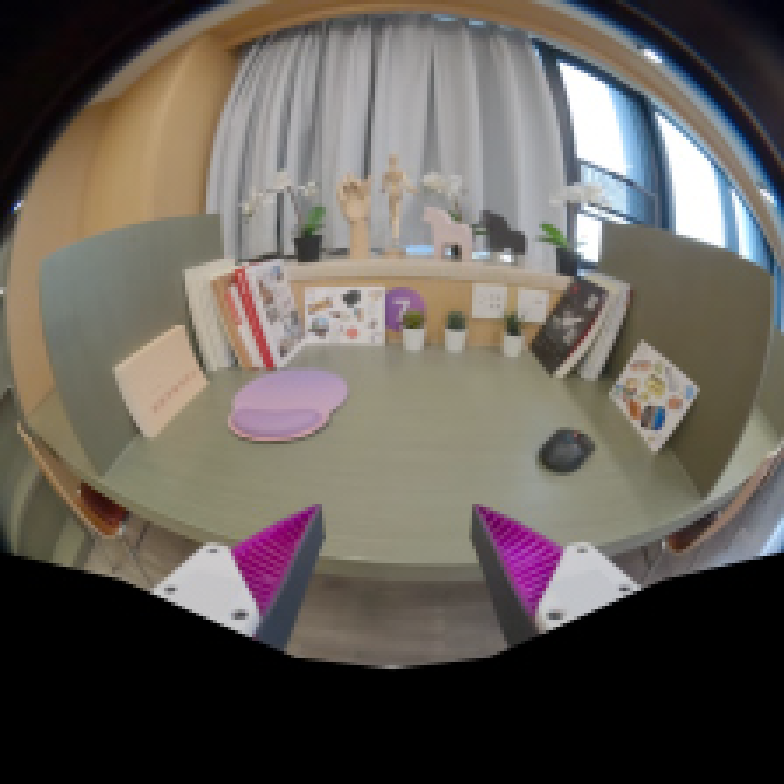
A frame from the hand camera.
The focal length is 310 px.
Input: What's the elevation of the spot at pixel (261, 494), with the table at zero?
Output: 0.000 meters
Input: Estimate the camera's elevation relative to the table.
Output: 0.297 meters
